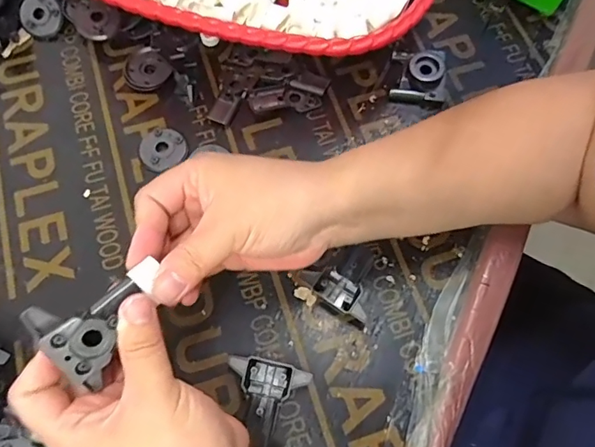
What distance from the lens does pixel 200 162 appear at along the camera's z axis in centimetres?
28.8

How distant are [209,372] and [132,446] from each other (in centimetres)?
11.7

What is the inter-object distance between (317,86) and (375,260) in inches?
6.55

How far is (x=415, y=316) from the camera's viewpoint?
0.371m

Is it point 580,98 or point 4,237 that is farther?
point 4,237

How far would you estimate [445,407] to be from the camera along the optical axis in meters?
0.344

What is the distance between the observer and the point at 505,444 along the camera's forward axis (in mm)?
326

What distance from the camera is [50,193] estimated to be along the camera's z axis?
40.5 centimetres

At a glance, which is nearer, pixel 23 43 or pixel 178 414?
pixel 178 414

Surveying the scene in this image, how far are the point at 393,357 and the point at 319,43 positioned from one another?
240mm

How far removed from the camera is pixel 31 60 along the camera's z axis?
0.454 m

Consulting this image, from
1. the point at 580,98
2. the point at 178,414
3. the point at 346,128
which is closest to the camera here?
the point at 178,414

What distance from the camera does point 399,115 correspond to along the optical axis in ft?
1.413

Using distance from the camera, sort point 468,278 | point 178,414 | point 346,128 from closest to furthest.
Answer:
point 178,414 → point 468,278 → point 346,128

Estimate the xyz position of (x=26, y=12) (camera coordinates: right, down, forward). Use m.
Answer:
(-0.255, -0.199, 0.457)

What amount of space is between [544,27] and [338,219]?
33.3 centimetres

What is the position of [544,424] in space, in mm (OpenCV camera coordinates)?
(139, 113, 272)

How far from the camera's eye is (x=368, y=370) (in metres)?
0.357

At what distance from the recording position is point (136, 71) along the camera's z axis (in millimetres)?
436

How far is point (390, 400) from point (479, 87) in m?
0.286

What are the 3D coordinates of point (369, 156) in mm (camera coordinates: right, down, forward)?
(44, -41, 297)

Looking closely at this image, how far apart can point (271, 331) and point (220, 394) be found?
58 millimetres

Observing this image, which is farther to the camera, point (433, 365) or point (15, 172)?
point (15, 172)
